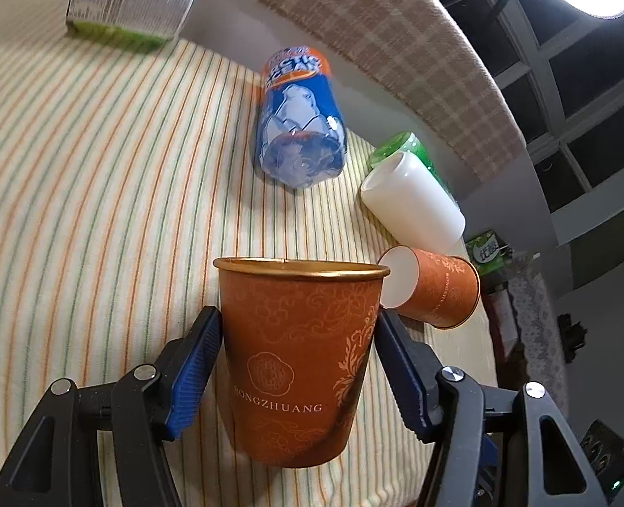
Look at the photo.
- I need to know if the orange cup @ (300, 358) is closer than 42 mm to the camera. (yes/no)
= No
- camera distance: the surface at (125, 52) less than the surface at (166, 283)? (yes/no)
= No
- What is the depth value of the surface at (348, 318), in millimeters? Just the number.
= 97
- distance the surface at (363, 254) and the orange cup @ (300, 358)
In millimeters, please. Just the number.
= 185
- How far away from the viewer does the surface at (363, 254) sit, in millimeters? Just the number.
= 270
